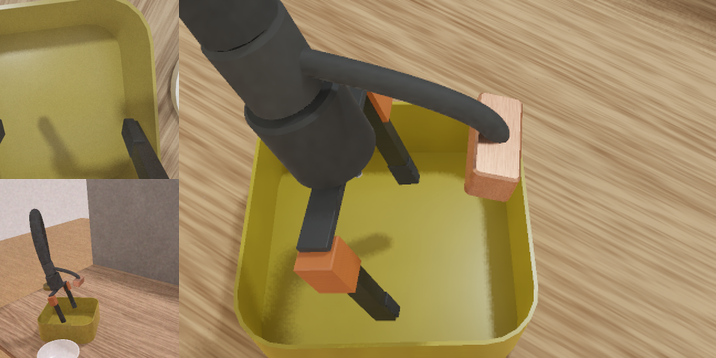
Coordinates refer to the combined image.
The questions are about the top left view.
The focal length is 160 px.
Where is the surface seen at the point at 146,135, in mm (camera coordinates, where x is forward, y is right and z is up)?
(172, 59, -47)

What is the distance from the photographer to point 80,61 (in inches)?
8.29

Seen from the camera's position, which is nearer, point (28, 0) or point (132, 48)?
point (132, 48)

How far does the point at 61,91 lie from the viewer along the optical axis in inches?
8.40

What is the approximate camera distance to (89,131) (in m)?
0.226

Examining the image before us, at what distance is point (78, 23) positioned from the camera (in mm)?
195

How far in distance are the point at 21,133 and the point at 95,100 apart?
11.0cm

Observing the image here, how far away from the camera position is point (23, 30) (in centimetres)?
19.1

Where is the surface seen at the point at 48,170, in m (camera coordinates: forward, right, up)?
(0.227, -0.059, -0.115)

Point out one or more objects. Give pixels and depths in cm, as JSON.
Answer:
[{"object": "bin", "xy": [58, 86], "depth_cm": 21.2}]

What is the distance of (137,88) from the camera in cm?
17.7

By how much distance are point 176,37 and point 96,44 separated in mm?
109

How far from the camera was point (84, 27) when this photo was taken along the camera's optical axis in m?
0.205

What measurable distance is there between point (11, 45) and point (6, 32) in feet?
0.051

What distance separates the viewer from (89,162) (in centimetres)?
23.3

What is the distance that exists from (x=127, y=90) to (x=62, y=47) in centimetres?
9.9
